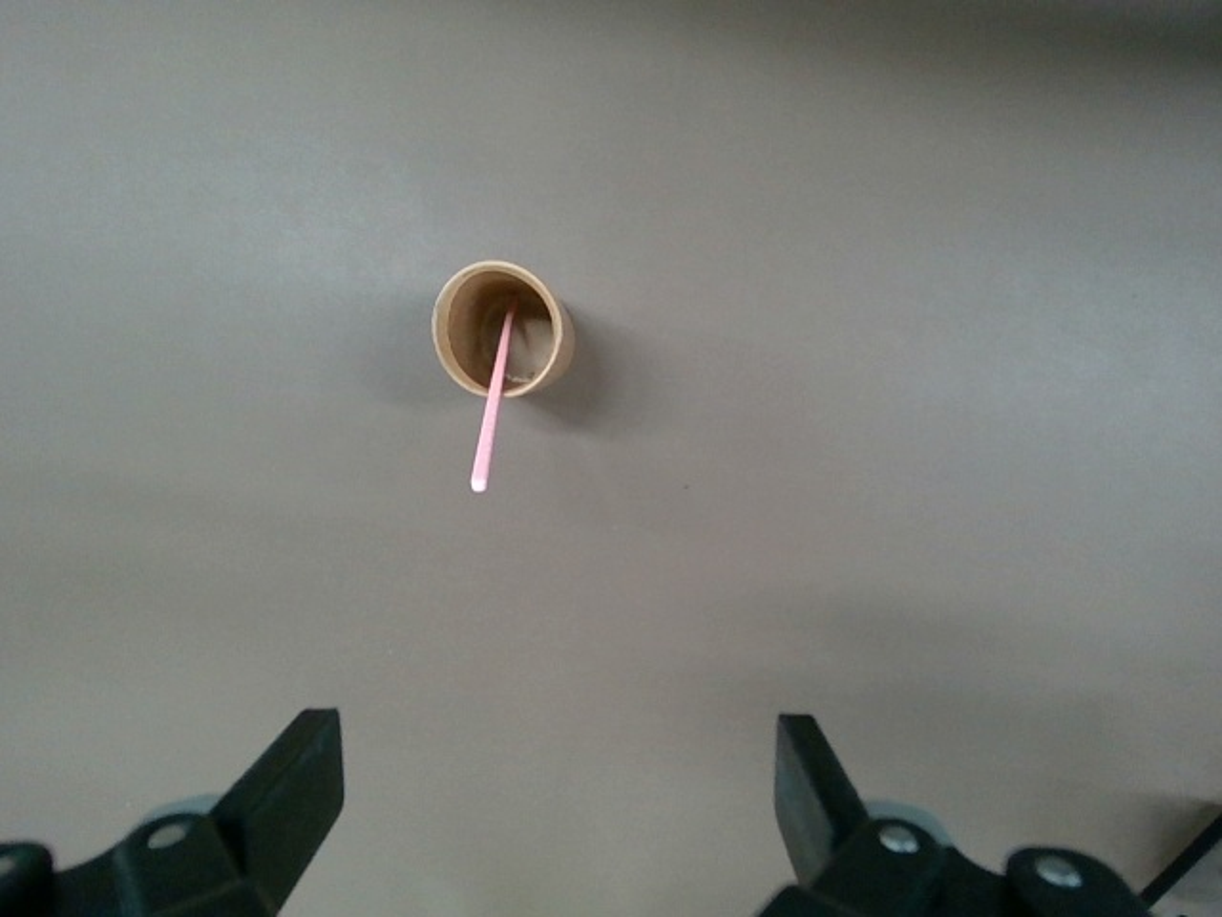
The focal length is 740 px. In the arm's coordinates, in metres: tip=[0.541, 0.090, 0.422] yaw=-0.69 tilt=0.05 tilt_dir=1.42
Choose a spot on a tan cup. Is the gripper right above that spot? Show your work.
Tan cup: at (478, 297)
Where the gripper would land: (609, 495)
Gap right in the picture ≈ -0.085 m
Gap up in the picture ≈ 0.145 m
Picture right, in the arm's axes = (cos(yaw), sin(yaw)) = (cos(-0.69), sin(-0.69)) = (0.771, -0.637)
Picture up, in the arm's axes = (-sin(yaw), cos(yaw)) = (0.637, 0.771)
Move = gap right · picture right + gap up · picture up = -0.085 · (0.771, -0.637) + 0.145 · (0.637, 0.771) = (0.027, 0.166) m
New position = tip + move = (0.541, 0.090) + (0.027, 0.166) = (0.568, 0.256) m
Length of the move = √(0.027² + 0.166²) = 0.168 m
Lined up (within 0.02 m)? 0.168 ≥ 0.02, so no
